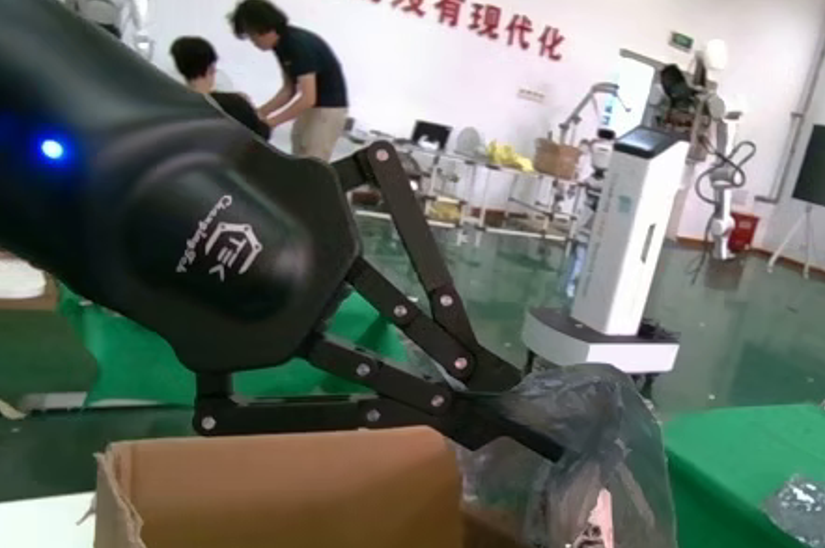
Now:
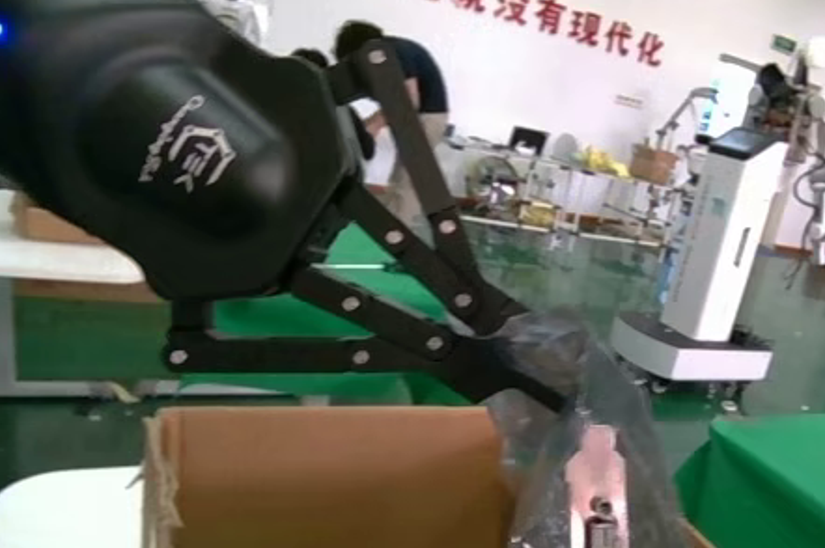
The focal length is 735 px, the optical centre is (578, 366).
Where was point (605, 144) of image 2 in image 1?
[509, 138]
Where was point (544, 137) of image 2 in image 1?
[447, 131]
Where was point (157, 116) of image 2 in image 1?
[194, 215]
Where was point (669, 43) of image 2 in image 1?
[569, 38]
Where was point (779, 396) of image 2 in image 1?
[686, 386]
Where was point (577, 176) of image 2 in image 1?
[482, 170]
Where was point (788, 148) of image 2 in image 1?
[689, 146]
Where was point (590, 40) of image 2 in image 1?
[491, 32]
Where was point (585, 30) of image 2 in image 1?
[485, 23]
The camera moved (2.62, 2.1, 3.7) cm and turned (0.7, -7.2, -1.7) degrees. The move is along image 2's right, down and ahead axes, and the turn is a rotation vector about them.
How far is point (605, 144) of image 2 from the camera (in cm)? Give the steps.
Same point in image 1: (509, 138)
Lens distortion: small
Corrected for the turn = (509, 138) rotated by (-0.7, 7.2, 1.7) degrees = (608, 148)
Disparity in y = 148 - 144 = 4 px, too small to triangulate
Depth by eye ≈ 608.6 cm
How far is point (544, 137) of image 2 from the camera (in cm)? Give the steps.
Same point in image 1: (447, 131)
Lens distortion: small
Corrected for the turn = (447, 131) rotated by (-0.7, 7.2, 1.7) degrees = (548, 142)
Disparity in y = 142 - 137 = 5 px, too small to triangulate
Depth by eye ≈ 556.3 cm
